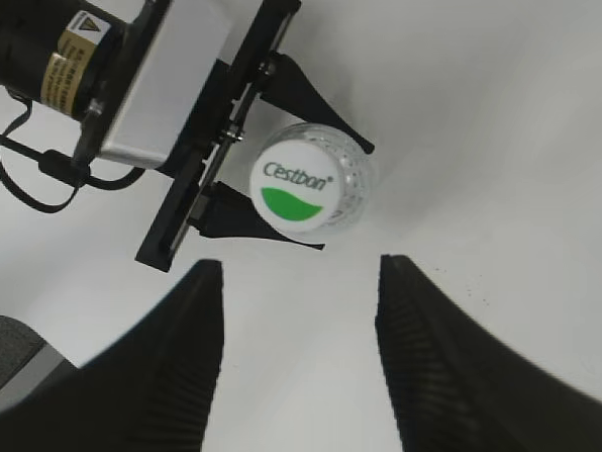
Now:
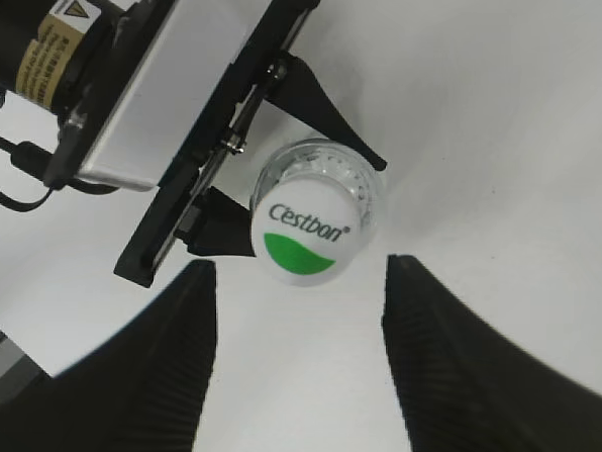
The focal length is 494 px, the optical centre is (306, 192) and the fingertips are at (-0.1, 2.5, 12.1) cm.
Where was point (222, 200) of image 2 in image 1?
[229, 191]
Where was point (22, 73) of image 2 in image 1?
[46, 82]
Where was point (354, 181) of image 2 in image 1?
[348, 168]
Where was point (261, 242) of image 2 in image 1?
[259, 197]
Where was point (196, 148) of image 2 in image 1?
[198, 137]
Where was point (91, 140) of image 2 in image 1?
[109, 121]
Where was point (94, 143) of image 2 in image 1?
[112, 123]
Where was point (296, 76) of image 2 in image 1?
[285, 71]
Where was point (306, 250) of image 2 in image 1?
[298, 200]
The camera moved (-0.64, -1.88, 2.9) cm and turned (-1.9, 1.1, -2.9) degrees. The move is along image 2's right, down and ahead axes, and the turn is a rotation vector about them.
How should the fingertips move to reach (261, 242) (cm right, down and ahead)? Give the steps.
Match in image 1: (259, 197)
Lens distortion: small
Without the rotation = (259, 197) rotated by (1.9, -1.1, 2.9) degrees = (250, 178)
Disparity in y = 178 - 242 = -64 px
Pixels from centre = 178 - 192 = -14 px
Depth = (focal length × move down - pixels from centre × move ahead) / disparity = (494 × (-1.88) - (-14) × 2.9) / (-64) = (-928.72 - (-40.6)) / (-64) = -888.12 / (-64) = 13.9 cm
Right of the camera = (x - centre x) × depth / focal length = (261 - 306) × 13.9 / 494 = -1.3 cm
Down from the camera = (y - centre y) × depth / focal length = (242 - 192) × 13.9 / 494 = 1.4 cm
From the fingertips = (right, down, depth) - fingertips = (-1.3, 1.4, 13.9) - (-0.1, 2.5, 12.1) = (-1.2, -1.1, 1.8) cm
Between the fingers? no
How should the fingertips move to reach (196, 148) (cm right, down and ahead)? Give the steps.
Match in image 1: (198, 137)
Lens distortion: small
Without the rotation = (198, 137) rotated by (1.9, -1.1, 2.9) degrees = (191, 114)
Disparity in y = 114 - 148 = -34 px
Pixels from centre = 114 - 192 = -78 px
Depth = (focal length × move down - pixels from centre × move ahead) / disparity = (494 × (-1.88) - (-78) × 2.9) / (-34) = (-928.72 - (-226.2)) / (-34) = -702.52 / (-34) = 20.7 cm
Right of the camera = (x - centre x) × depth / focal length = (196 - 306) × 20.7 / 494 = -4.6 cm
Down from the camera = (y - centre y) × depth / focal length = (148 - 192) × 20.7 / 494 = -1.8 cm
From the fingertips = (right, down, depth) - fingertips = (-4.6, -1.8, 20.7) - (-0.1, 2.5, 12.1) = (-4.5, -4.3, 8.6) cm
Between the fingers? no
